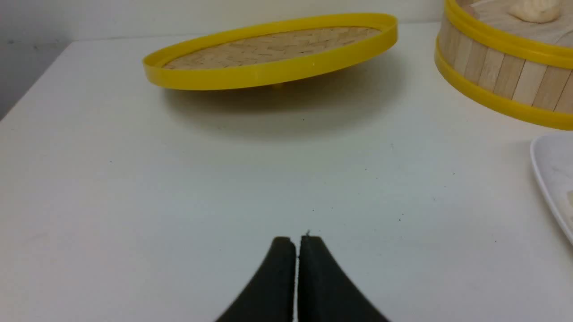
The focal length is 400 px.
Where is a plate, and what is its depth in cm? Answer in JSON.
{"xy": [275, 52], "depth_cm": 48.3}
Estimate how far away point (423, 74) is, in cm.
46.0
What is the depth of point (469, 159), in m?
0.35
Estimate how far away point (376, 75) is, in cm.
46.2
